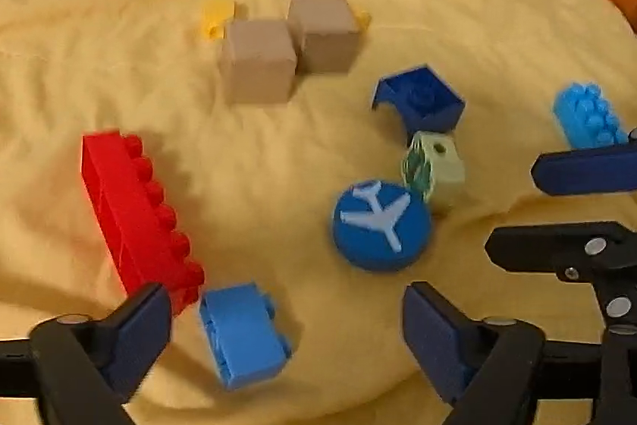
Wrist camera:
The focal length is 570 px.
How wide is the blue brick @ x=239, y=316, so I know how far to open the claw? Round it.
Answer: 2 cm
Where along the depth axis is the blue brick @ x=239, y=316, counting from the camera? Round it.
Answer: 18 cm
